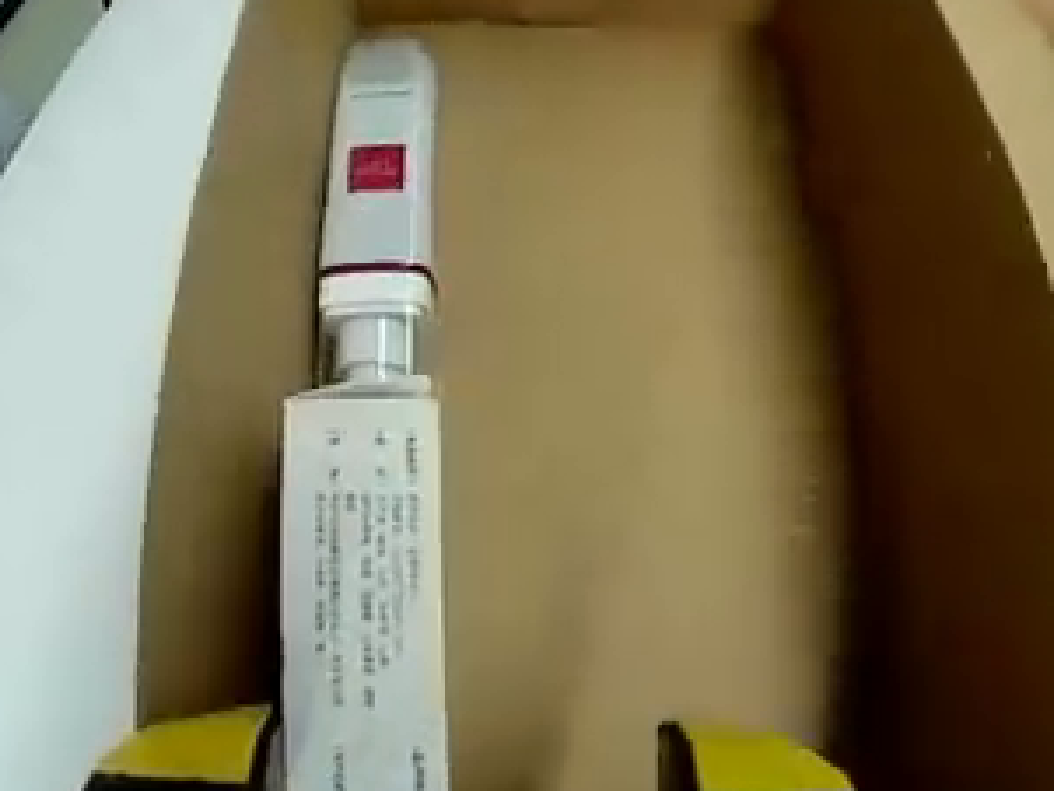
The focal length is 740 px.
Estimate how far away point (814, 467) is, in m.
0.182
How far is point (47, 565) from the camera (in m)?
0.182
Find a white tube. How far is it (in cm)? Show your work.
Pixel: (379, 285)
Edges: (328, 209), (429, 210)
Size in pixels = √((429 - 328)² + (210 - 209)²) = 101 px
Actual size ≈ 2.6 cm
Depth = focal length × actual size / size in pixels = 740 × 2.6 / 101 = 19.0 cm
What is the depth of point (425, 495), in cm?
12.2
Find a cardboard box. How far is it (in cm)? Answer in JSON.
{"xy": [856, 386], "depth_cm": 18.4}
